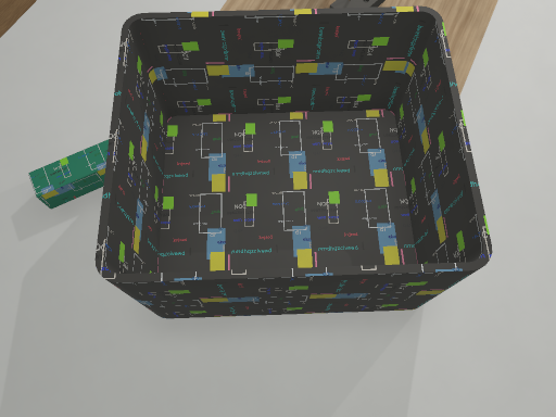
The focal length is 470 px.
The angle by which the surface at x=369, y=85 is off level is 90°.
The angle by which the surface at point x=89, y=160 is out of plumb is 90°.
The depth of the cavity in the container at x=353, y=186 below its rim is 19.3 centimetres.
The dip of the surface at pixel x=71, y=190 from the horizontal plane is 90°.
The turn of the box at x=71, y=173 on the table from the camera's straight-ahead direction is 62°.
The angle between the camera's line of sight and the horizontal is 68°.
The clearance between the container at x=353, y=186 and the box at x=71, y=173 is 4.4 centimetres.
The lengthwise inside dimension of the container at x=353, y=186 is 33.9 centimetres.
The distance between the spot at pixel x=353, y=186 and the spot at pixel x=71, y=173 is 38.3 centimetres.
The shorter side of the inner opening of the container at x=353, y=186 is 28.9 centimetres.
